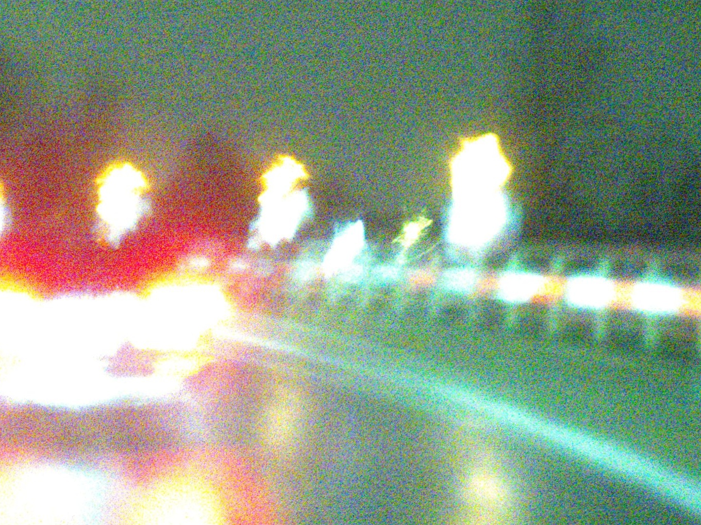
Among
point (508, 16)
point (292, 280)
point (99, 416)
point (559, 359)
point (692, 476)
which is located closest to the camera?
point (99, 416)

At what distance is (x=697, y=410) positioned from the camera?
54.6 feet

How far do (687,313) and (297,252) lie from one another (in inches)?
577

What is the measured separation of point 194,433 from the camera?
11.0 metres

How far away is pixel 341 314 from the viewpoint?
105 ft

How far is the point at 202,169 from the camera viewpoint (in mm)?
31826

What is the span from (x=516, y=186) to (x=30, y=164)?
2401cm

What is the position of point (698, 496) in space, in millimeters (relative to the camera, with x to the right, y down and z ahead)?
(2121, 1419, 10790)

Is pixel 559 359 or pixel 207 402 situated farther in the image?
pixel 559 359

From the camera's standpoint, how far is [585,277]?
69.9ft

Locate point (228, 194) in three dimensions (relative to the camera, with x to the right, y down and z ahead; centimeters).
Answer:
(-222, -123, 3208)

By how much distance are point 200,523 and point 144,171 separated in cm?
2954

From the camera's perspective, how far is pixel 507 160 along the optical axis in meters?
24.5

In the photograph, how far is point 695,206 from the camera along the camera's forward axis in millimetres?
17202

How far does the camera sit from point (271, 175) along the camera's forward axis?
105 ft

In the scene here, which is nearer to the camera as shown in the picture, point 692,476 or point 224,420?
point 224,420

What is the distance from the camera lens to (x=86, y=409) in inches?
428

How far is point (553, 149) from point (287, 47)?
8.72 meters

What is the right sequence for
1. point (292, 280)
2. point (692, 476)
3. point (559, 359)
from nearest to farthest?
point (692, 476) < point (559, 359) < point (292, 280)

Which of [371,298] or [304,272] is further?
[304,272]

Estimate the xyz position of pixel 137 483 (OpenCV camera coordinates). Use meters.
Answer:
(-1.33, 1.37, 11.04)

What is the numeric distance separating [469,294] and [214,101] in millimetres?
9025

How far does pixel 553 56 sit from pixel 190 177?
53.2 feet
